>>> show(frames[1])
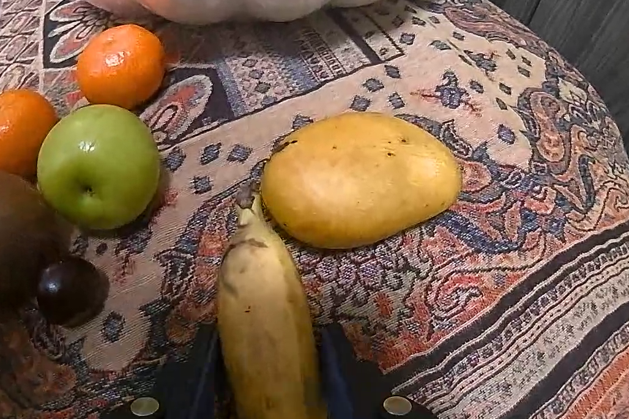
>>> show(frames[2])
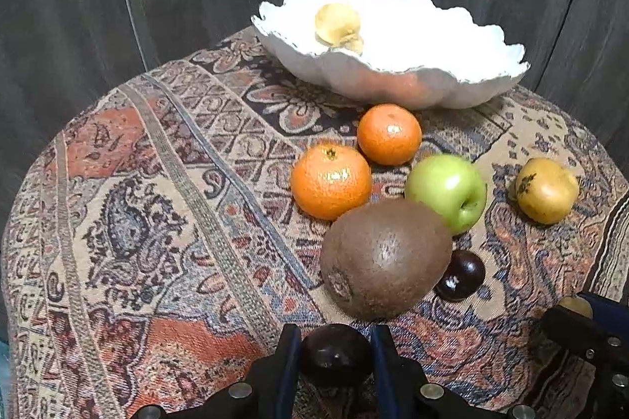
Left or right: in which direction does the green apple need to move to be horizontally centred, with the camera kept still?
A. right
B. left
B

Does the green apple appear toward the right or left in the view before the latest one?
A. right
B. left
B

